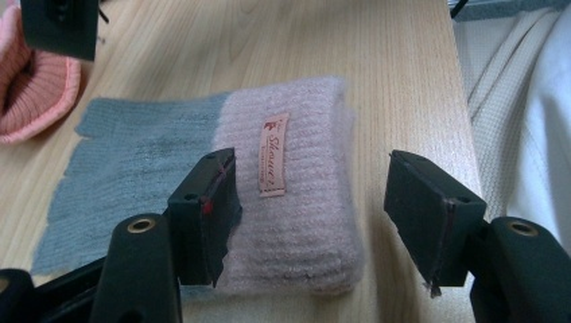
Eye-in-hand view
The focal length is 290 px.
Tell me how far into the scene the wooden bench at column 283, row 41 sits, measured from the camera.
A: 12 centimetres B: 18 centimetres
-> B
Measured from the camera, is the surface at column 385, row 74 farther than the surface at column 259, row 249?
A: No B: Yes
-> B
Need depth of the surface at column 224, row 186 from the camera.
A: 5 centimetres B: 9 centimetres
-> B
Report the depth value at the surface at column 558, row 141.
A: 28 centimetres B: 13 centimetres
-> B
